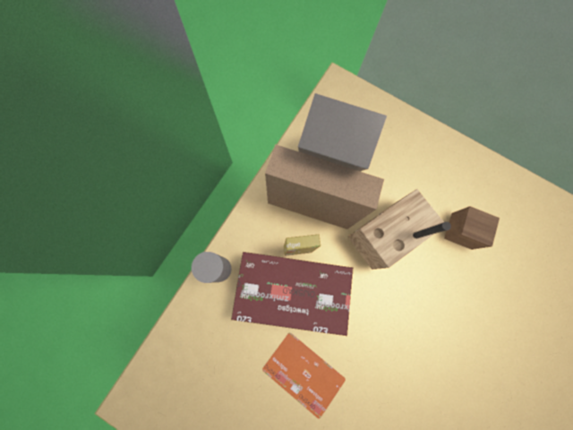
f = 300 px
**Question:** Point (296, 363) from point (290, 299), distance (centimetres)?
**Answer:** ~8 centimeters

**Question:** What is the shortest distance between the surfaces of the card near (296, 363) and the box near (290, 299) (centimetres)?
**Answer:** ~1 centimeter

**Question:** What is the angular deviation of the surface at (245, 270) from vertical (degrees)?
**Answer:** ~90 degrees

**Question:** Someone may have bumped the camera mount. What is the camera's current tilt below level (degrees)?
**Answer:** ~77 degrees

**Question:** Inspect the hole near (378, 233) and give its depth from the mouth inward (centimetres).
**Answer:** ~1 centimeter

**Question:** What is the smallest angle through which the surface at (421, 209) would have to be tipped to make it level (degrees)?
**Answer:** ~0 degrees

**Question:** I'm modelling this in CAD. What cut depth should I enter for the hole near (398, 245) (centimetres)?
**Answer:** ~1 centimeter

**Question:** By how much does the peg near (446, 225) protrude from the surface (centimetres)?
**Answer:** ~6 centimeters

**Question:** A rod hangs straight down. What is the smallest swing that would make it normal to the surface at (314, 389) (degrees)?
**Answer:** ~0 degrees

